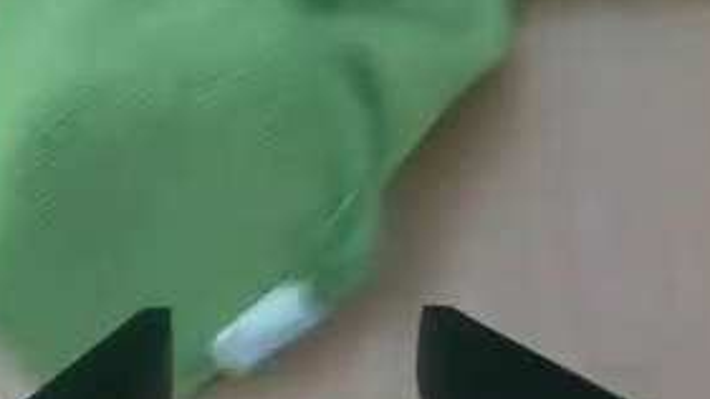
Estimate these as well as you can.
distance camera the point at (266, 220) 0.168 m
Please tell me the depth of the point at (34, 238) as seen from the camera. 0.162 m
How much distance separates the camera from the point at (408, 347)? 0.182 m
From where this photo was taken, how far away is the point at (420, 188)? 0.195 m
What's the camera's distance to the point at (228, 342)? 0.174 m
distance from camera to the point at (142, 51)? 0.161 m
